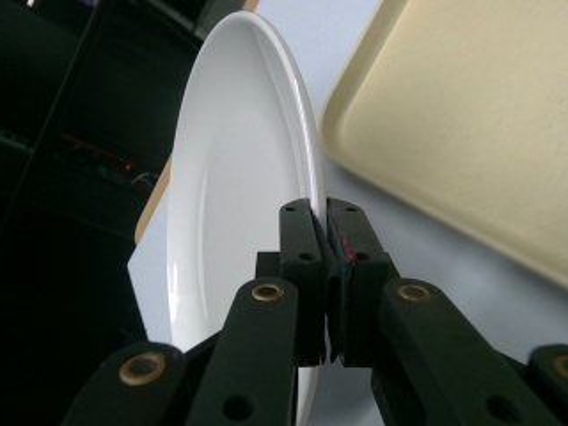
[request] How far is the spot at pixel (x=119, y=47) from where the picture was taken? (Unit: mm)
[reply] ~1414 mm
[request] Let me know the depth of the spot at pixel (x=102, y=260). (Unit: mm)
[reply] ~1349 mm
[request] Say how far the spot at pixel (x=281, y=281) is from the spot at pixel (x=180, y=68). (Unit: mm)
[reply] ~1634 mm
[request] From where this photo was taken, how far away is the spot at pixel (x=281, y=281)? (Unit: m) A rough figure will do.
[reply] ~0.08 m
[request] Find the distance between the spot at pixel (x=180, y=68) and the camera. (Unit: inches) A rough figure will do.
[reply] ~61 in
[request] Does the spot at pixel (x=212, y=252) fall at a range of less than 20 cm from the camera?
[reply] no
